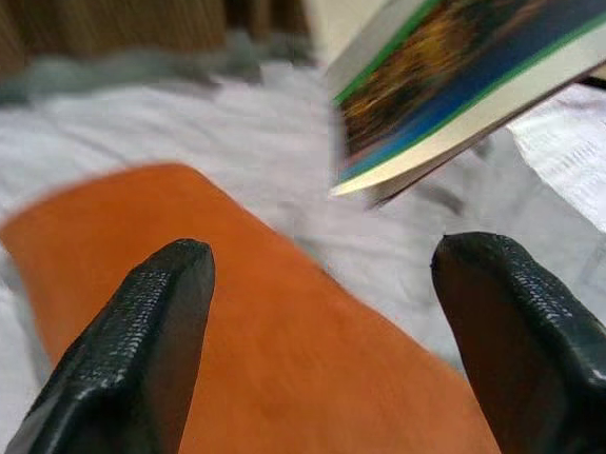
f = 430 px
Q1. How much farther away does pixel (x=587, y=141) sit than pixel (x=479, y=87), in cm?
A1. 51.9 centimeters

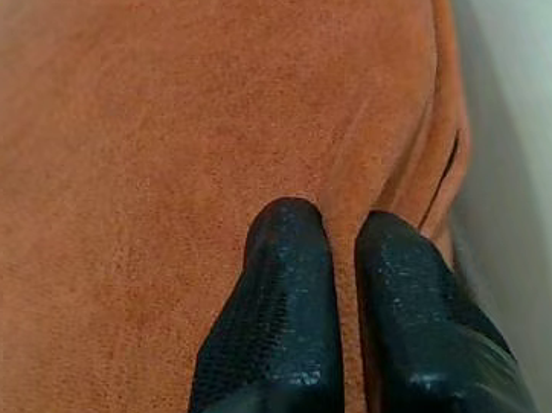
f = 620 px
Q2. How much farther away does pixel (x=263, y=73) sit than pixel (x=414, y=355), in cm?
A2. 7.2 centimeters

